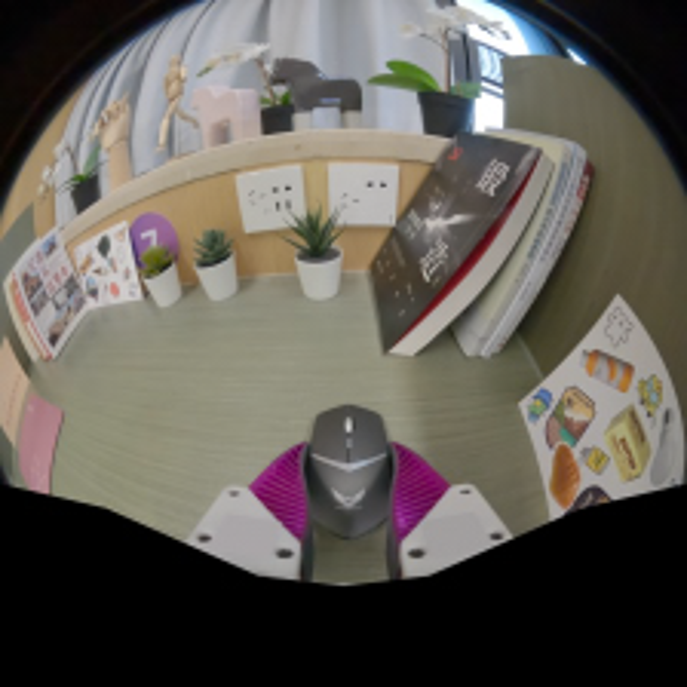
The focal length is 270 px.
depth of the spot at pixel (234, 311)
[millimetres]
334 millimetres
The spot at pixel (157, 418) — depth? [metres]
0.215 metres
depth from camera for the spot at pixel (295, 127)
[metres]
0.296 metres
